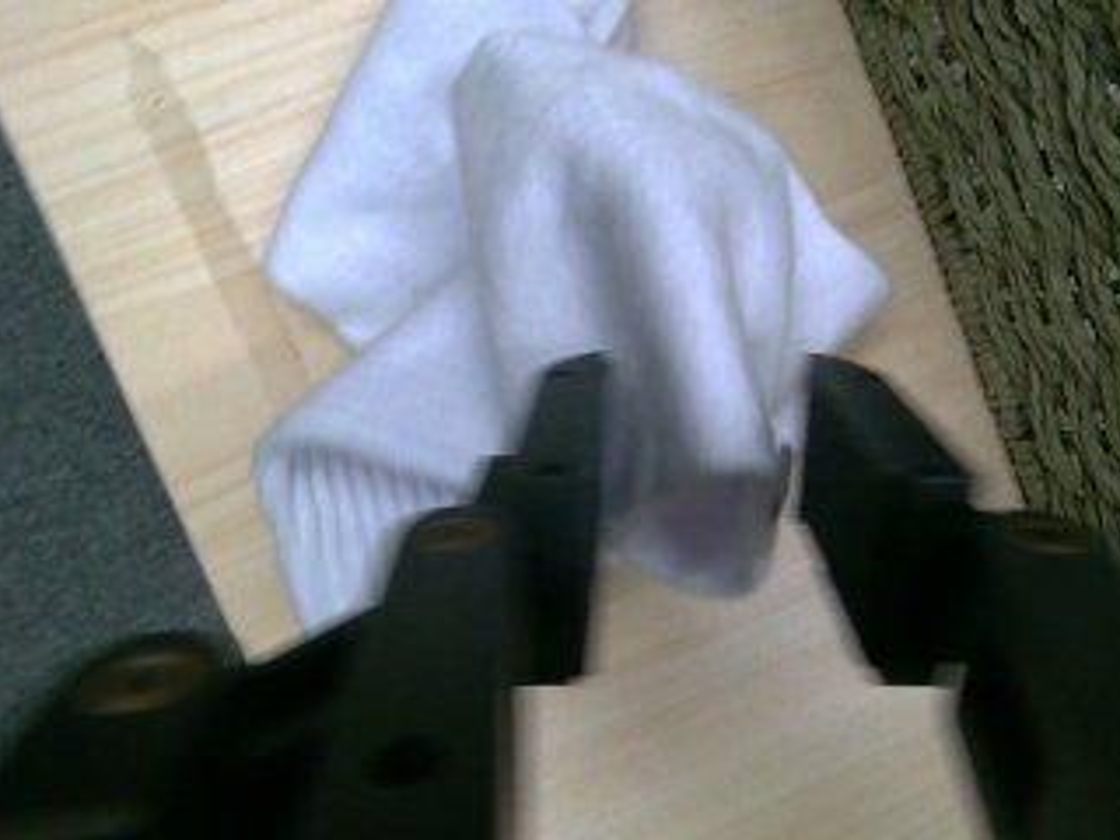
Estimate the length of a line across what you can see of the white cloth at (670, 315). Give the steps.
Physical span ≈ 11.2 cm
Endpoints: (323, 315), (866, 315)
Span in pixels = 866 - 323 = 543 px
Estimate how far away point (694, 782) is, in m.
0.174
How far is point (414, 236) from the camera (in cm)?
15.4
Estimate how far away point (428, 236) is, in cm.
15.4
